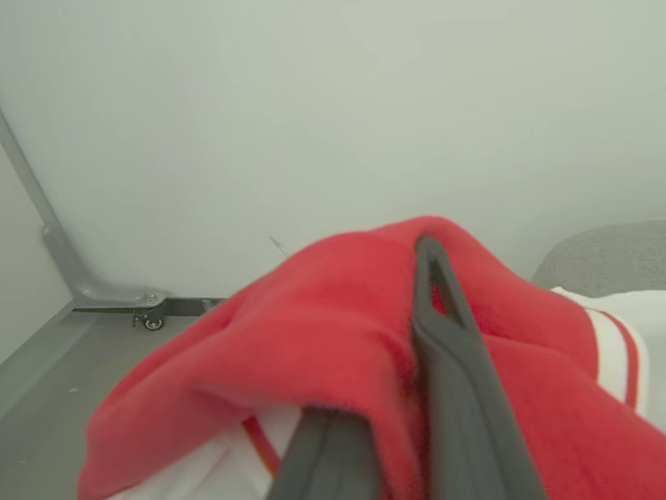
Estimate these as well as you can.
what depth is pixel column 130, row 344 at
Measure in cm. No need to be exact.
109 centimetres

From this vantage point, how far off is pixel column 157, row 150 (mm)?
925 millimetres

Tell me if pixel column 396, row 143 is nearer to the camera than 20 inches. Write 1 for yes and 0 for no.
0

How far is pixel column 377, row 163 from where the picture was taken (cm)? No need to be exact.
81 centimetres

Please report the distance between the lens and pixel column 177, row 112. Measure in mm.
873 millimetres

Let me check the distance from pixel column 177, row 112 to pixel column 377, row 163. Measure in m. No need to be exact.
0.35 metres

